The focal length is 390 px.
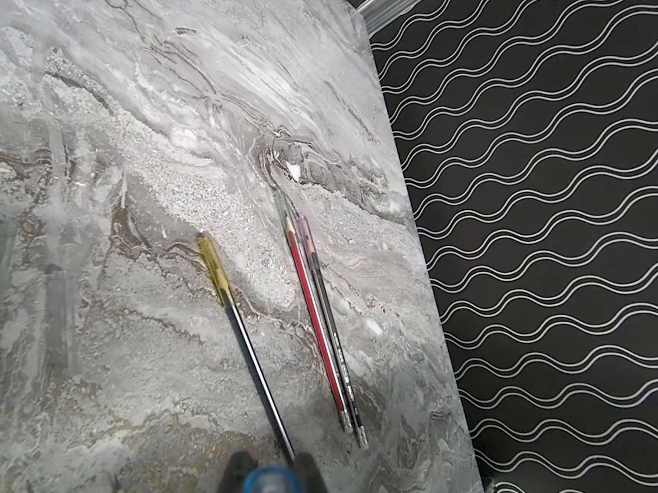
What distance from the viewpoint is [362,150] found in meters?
0.53

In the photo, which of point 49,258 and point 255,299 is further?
point 255,299

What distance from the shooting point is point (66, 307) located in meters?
0.17

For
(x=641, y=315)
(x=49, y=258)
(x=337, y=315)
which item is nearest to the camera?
(x=49, y=258)

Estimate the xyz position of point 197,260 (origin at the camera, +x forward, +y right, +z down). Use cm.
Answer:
(25.2, -8.9, 0.9)

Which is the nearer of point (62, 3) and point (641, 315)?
point (62, 3)

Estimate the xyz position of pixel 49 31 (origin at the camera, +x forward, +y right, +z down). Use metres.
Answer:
(0.205, -0.158, -0.113)

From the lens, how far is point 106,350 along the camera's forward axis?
7.33 inches

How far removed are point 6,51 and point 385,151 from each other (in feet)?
1.55

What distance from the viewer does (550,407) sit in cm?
55.9

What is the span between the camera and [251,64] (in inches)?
14.38

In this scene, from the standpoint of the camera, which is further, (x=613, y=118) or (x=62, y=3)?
(x=613, y=118)

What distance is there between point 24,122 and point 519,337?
1.971 ft

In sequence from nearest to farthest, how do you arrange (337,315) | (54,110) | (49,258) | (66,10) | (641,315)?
(49,258) → (54,110) → (66,10) → (337,315) → (641,315)

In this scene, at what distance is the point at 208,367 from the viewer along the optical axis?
236mm

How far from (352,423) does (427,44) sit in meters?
0.58

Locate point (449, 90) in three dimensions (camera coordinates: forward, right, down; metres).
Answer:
(0.657, 0.181, -0.229)

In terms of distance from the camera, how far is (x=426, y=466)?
0.44 m

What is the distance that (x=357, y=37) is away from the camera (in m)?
0.63

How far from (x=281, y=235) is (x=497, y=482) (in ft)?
1.63

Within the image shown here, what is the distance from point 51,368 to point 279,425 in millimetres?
153

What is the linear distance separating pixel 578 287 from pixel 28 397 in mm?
592

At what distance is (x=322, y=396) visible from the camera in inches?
12.73
